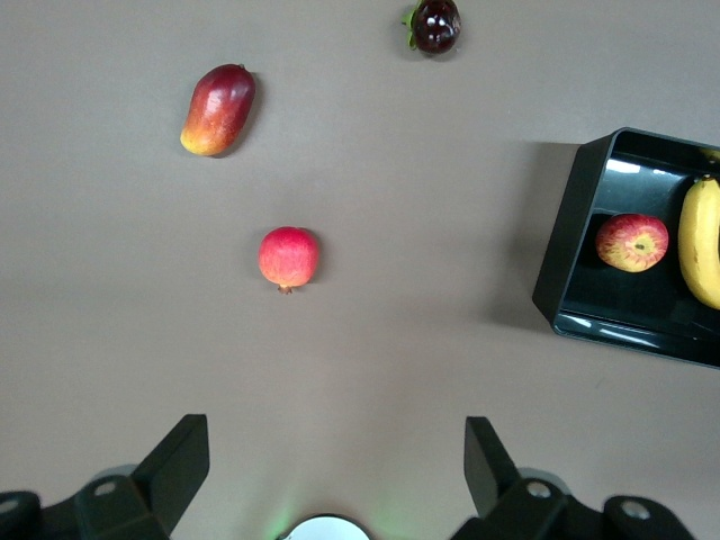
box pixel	(561,259)
